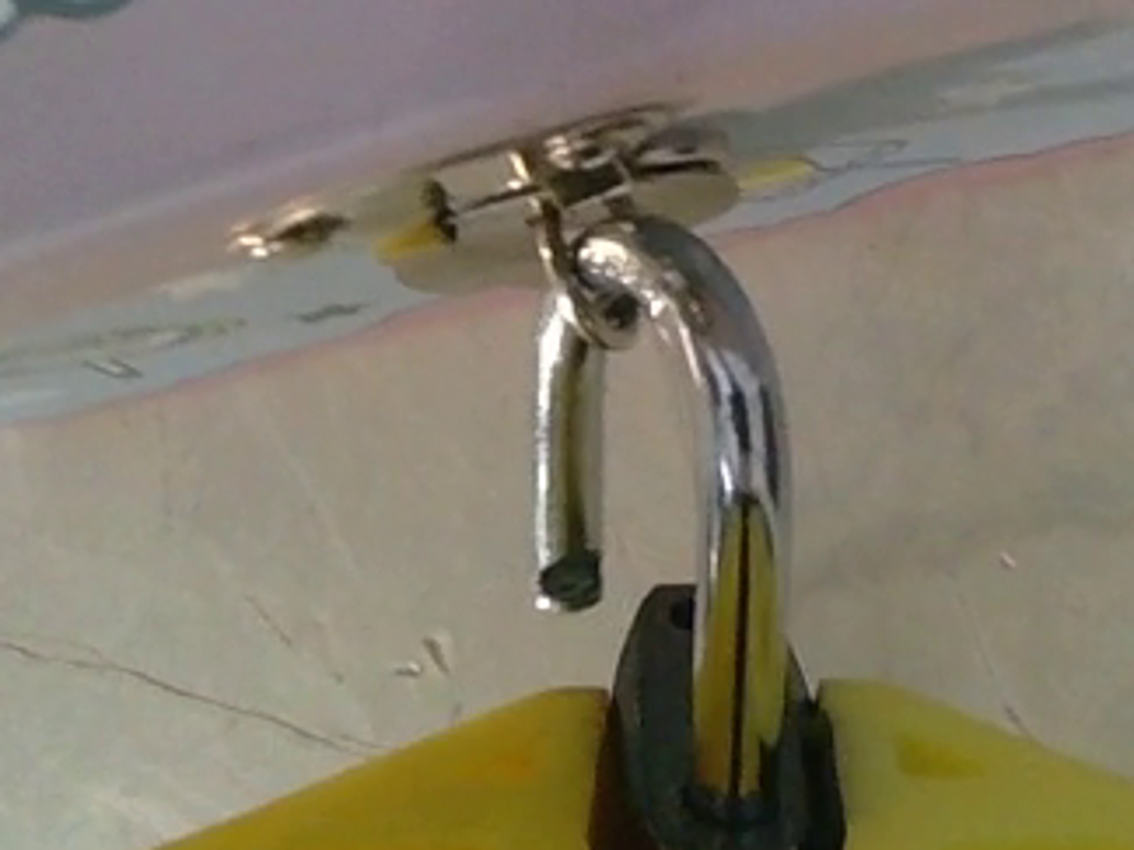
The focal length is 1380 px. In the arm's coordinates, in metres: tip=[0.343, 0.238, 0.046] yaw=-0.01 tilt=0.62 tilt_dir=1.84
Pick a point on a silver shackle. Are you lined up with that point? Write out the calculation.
Silver shackle: at (631, 274)
Spot straight below the gripper: (712, 760)
Gap right in the picture ≈ 0.002 m
Gap up in the picture ≈ 0.030 m
Picture right, in the arm's axes = (cos(yaw), sin(yaw)) = (cos(-0.01), sin(-0.01)) = (1.000, -0.010)
Picture up, in the arm's axes = (-sin(yaw), cos(yaw)) = (0.010, 1.000)
Move = gap right · picture right + gap up · picture up = 0.002 · (1.000, -0.010) + 0.030 · (0.010, 1.000) = (0.002, 0.030) m
Goal = tip + move = (0.343, 0.238) + (0.002, 0.030) = (0.345, 0.268) m
Length of the move = √(0.002² + 0.030²) = 0.030 m
Lined up (within 0.02 m)? 0.030 ≥ 0.02, so no
